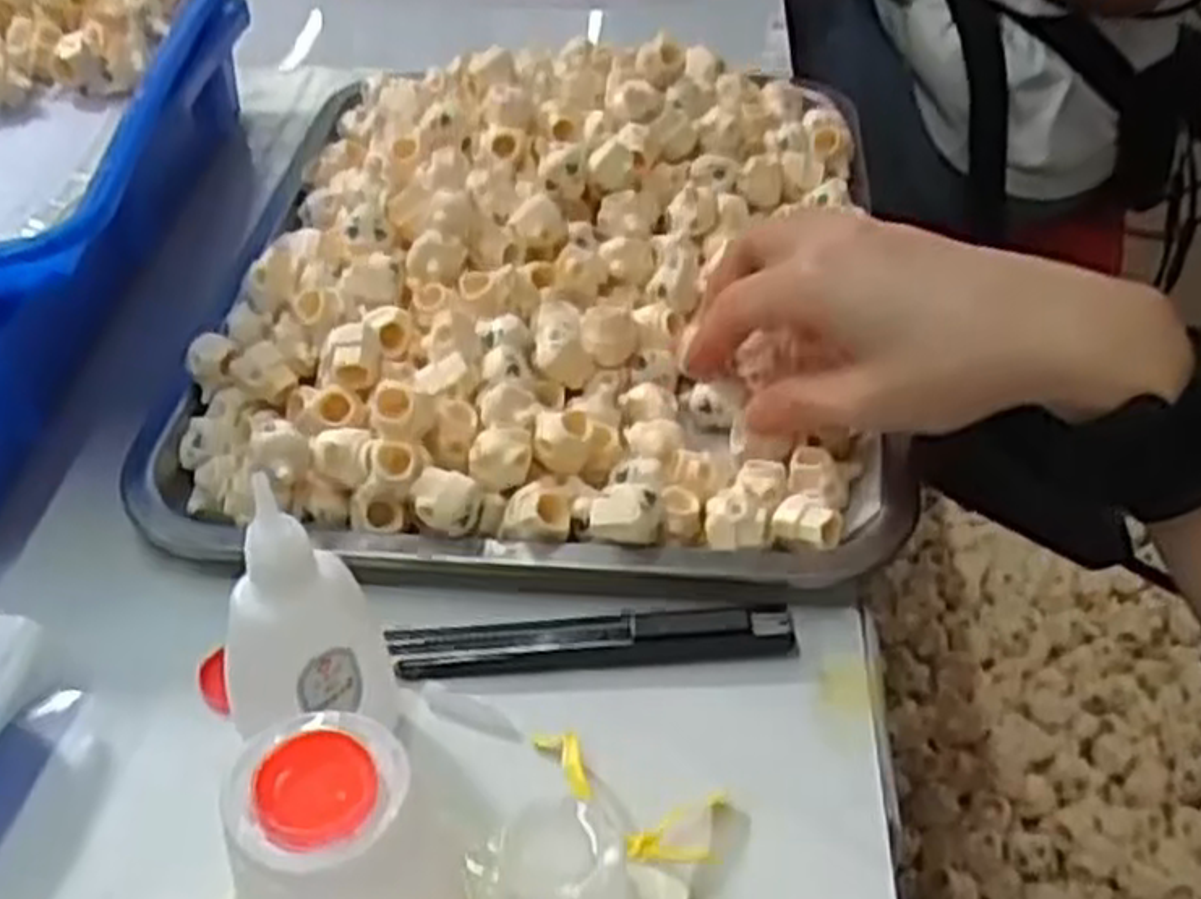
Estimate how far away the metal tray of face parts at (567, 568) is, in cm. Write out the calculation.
Edge pixels: (273, 181), (871, 579)
Actual size ≈ 27.8 cm
Size in pixels = sqrt((871 - 273)^2 + (579 - 181)^2) = 718 px
Focal length ≈ 1210 px
Depth = focal length * actual size / size in pixels = 1210 * 27.8 / 718 = 46.8 cm
